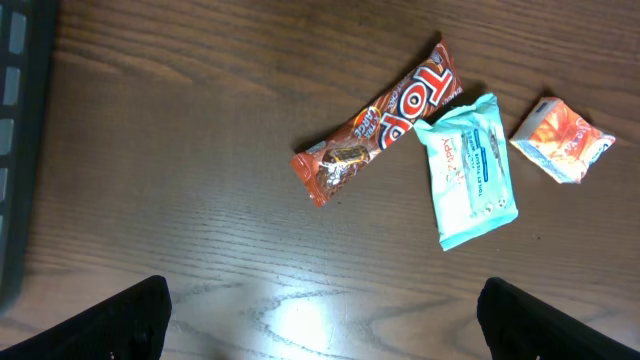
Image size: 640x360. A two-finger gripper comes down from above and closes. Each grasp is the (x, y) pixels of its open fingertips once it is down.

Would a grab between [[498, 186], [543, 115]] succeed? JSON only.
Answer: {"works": false, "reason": "finger_hits_object"}

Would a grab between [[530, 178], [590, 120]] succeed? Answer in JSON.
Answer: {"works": true}

